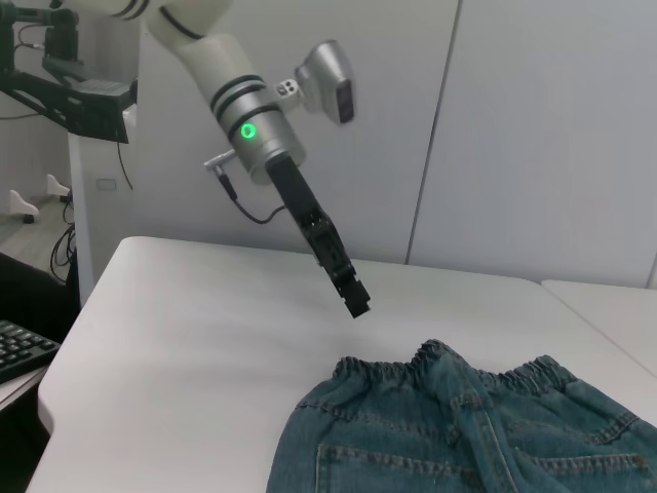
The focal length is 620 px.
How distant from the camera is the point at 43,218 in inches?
104.94

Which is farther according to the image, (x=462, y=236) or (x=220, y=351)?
(x=462, y=236)

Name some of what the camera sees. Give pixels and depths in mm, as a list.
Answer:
- waist (451, 371): 512 mm
- keyboard (21, 348): 536 mm

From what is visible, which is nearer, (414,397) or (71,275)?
(414,397)

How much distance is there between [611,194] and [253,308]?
1.809 feet

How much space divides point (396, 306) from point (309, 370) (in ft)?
0.706

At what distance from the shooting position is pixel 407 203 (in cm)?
87.7

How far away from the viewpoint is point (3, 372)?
50.1 cm

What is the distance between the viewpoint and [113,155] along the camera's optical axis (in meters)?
1.476

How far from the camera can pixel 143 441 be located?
1.420ft

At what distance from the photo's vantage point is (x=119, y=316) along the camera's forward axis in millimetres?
606

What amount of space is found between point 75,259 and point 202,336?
3.605 ft

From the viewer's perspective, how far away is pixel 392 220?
2.903 ft

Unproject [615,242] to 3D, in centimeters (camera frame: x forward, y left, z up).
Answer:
(93.1, -41.6, 0.9)

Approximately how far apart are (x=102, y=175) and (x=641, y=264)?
1.170 metres

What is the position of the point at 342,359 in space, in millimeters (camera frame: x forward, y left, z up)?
(566, -7, -101)

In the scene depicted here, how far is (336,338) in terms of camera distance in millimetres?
638

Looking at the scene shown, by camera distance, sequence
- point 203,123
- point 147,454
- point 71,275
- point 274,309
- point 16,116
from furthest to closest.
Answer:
point 16,116 → point 71,275 → point 203,123 → point 274,309 → point 147,454
